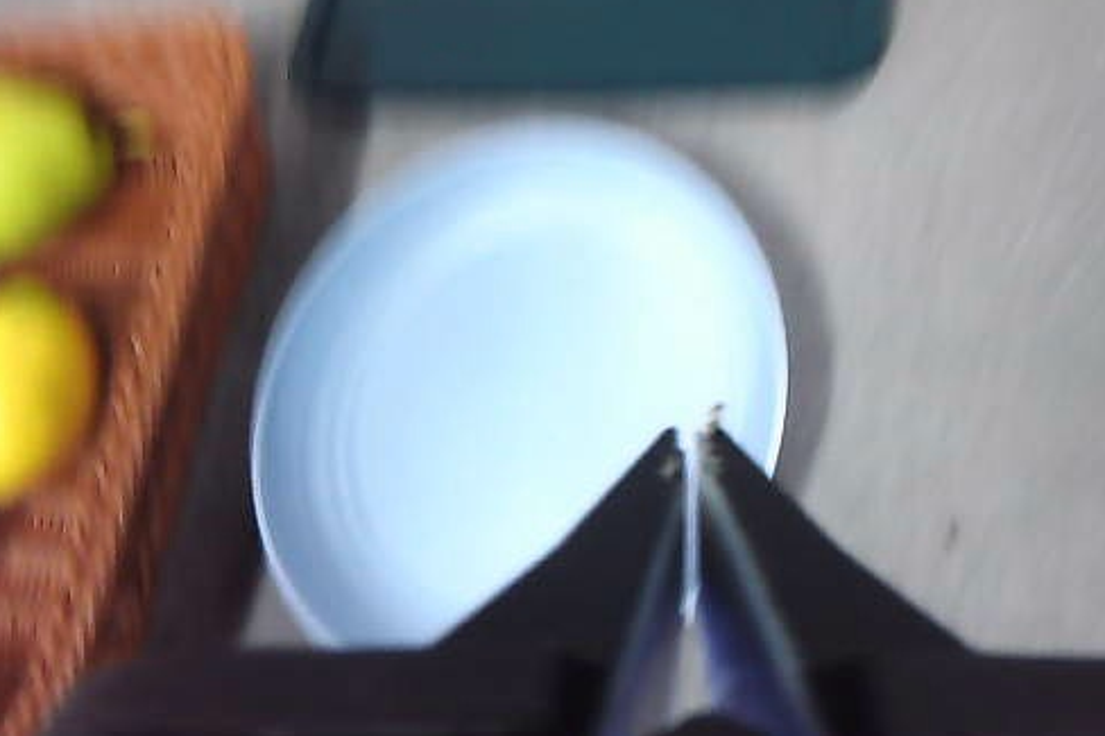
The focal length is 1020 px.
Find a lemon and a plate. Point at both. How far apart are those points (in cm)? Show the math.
Lemon: pixel (21, 388), depth ≈ 38.9 cm
Plate: pixel (508, 374), depth ≈ 37.4 cm
Difference across the image ≈ 18.7 cm
Depth difference = 38.9 - 37.4 = 1.5 cm
Distance = √(difference across the image² + depth difference²) = √(18.7² + 1.5²) = 18.8 cm
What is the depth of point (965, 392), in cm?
32.0
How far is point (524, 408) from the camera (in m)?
0.367
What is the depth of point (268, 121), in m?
0.453
